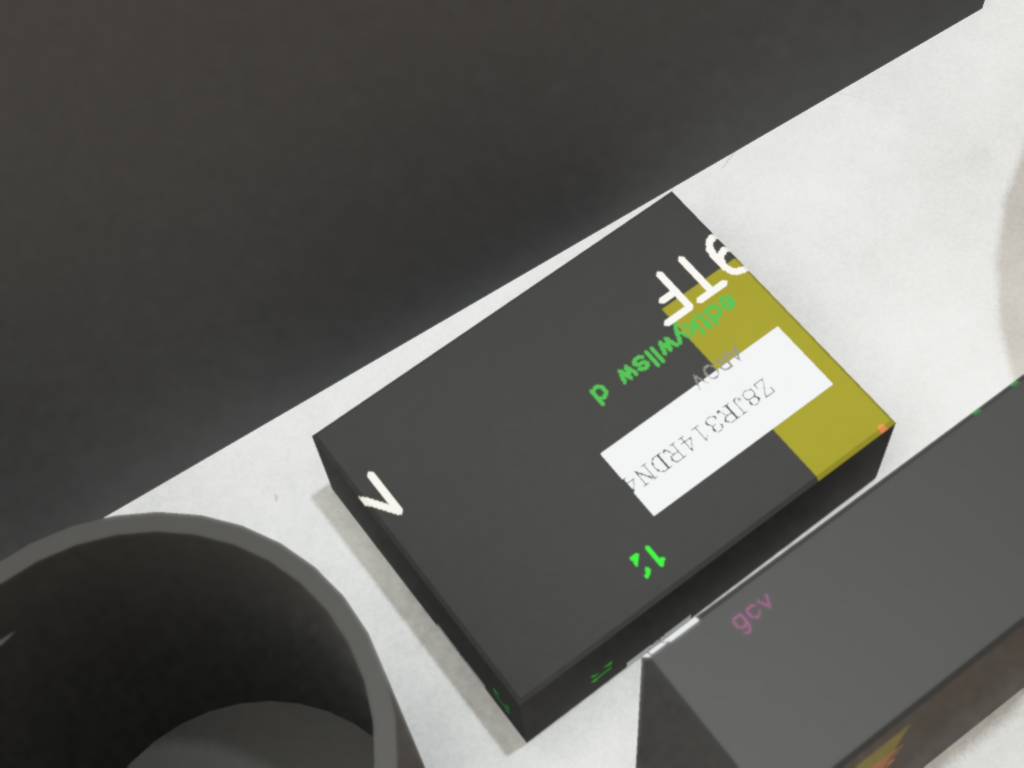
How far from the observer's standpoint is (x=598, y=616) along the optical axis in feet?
0.959

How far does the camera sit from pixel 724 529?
29.8 cm

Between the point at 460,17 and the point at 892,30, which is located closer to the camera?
the point at 460,17

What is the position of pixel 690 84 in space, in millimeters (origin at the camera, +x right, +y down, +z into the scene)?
(36, -60, 333)

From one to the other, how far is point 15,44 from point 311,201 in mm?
76

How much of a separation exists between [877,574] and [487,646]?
0.274 feet

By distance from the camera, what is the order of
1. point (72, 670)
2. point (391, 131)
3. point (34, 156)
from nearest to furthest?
point (34, 156) → point (72, 670) → point (391, 131)

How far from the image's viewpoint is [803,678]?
0.226 metres

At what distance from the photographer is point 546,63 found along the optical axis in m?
0.298

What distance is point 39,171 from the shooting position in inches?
9.64

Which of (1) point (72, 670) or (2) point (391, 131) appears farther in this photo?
(2) point (391, 131)

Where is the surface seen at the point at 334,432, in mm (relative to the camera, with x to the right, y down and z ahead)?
(-33, 9, 311)

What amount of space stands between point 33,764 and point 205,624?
37 mm

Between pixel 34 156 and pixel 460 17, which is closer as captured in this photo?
pixel 34 156

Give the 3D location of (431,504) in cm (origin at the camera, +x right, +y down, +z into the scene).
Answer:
(-1.5, 2.2, 30.4)

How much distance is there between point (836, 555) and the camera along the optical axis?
0.766ft

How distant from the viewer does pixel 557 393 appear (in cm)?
31.2

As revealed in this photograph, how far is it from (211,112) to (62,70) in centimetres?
3.0

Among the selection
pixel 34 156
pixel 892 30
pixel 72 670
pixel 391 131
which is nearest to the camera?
pixel 34 156

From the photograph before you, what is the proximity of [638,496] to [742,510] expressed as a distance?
0.062ft

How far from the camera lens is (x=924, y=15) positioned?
0.368 meters

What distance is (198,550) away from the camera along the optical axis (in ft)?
0.787

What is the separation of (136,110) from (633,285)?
0.367 ft
